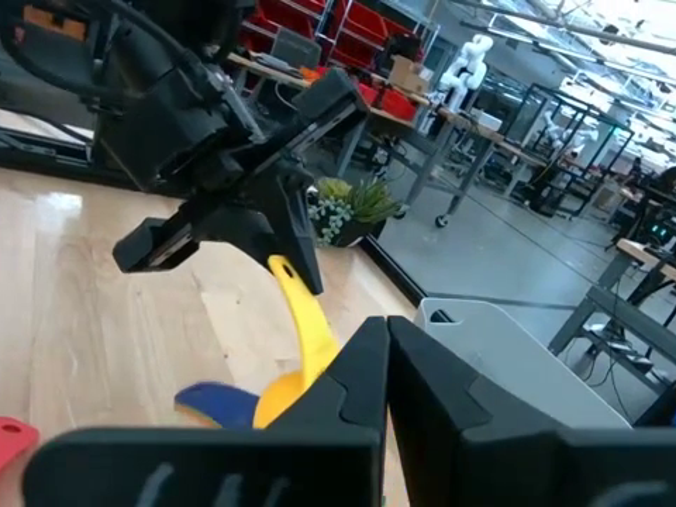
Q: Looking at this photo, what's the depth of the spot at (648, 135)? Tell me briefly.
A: About 4.8 metres.
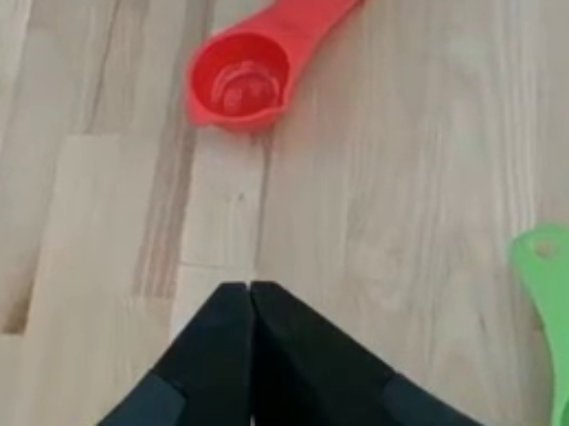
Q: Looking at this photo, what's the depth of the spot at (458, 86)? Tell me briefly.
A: About 0.4 metres.
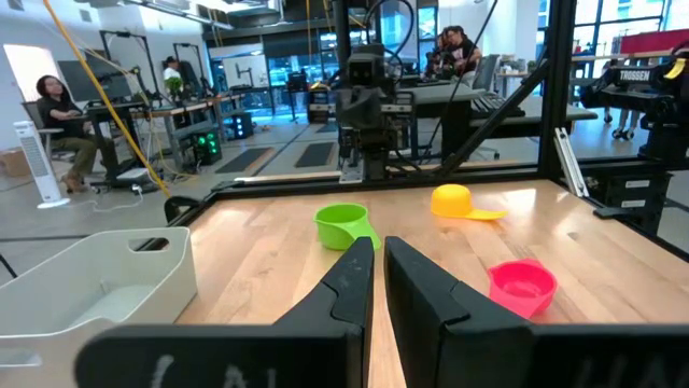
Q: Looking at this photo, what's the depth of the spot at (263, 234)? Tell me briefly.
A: About 0.6 metres.
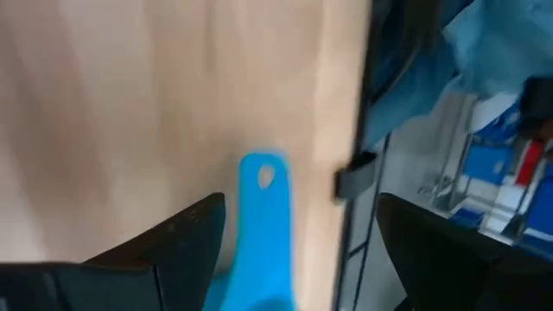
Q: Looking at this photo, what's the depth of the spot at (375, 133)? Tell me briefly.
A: About 0.2 metres.
